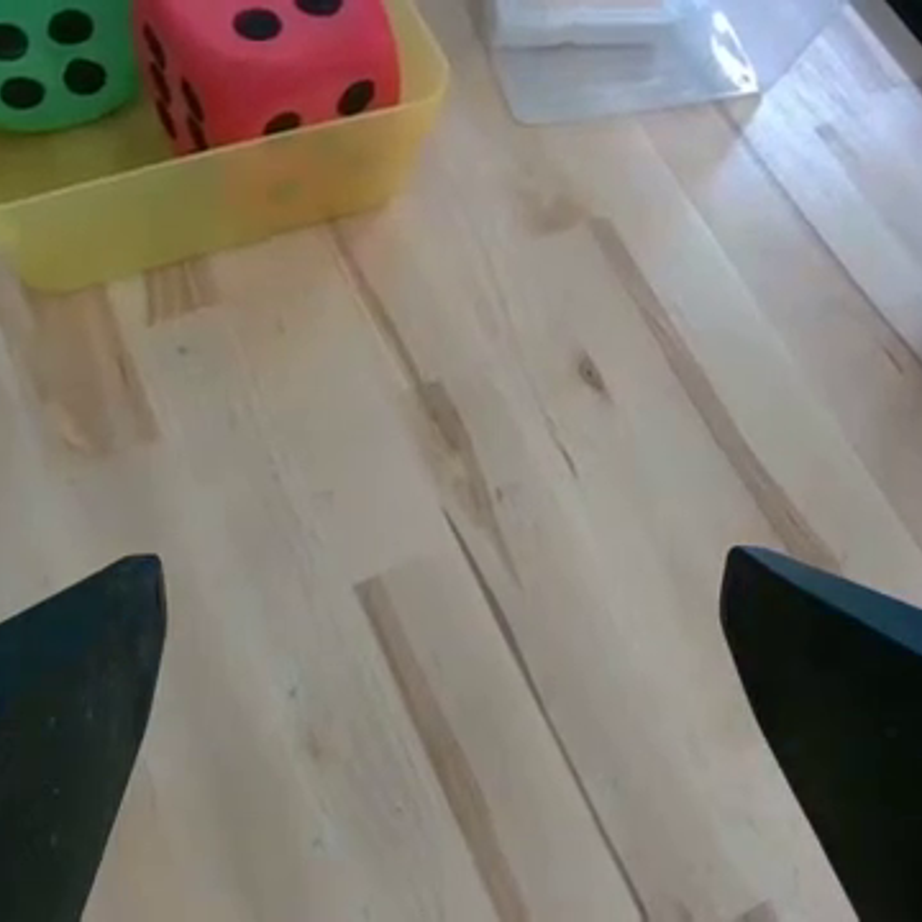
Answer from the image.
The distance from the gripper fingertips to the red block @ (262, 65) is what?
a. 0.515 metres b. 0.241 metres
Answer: b
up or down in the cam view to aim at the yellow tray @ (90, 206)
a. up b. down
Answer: a
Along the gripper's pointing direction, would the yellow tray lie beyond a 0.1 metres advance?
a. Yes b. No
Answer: a
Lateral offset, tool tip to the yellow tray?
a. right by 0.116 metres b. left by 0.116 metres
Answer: b
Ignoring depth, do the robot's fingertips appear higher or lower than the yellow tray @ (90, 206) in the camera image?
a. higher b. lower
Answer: b
